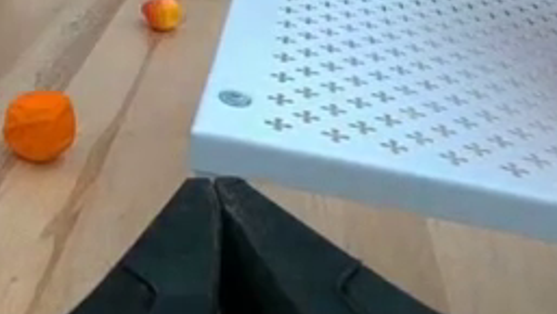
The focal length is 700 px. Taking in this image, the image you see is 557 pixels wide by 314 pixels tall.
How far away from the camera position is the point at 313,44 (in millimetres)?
254

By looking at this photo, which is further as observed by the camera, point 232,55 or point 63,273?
point 63,273

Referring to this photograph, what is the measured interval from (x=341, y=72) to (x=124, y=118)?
0.248 m

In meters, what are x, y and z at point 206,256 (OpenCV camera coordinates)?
(-0.008, 0.011, 0.078)

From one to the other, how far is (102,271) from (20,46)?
0.843ft

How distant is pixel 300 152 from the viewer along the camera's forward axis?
18.9 centimetres

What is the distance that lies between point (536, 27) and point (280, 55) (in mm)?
130

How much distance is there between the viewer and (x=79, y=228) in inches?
13.81

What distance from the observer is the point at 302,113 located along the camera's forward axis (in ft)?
0.677

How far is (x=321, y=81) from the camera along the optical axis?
228 mm

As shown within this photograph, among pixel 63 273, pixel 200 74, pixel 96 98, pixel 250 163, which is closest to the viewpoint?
pixel 250 163

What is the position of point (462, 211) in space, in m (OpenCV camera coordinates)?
(0.046, 0.013, 0.194)

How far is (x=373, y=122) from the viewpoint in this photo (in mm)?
211

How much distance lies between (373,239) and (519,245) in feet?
0.274

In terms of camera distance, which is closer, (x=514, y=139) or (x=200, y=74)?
(x=514, y=139)

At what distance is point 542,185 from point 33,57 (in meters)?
0.403

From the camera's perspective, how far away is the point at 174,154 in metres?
0.429

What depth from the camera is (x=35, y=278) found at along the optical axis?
0.315 m

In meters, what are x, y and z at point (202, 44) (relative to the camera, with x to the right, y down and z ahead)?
(-0.064, -0.094, 0.579)

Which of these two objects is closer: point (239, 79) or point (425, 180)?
point (425, 180)

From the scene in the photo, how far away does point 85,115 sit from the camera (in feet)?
1.467

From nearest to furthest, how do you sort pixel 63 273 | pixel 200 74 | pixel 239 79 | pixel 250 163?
1. pixel 250 163
2. pixel 239 79
3. pixel 63 273
4. pixel 200 74
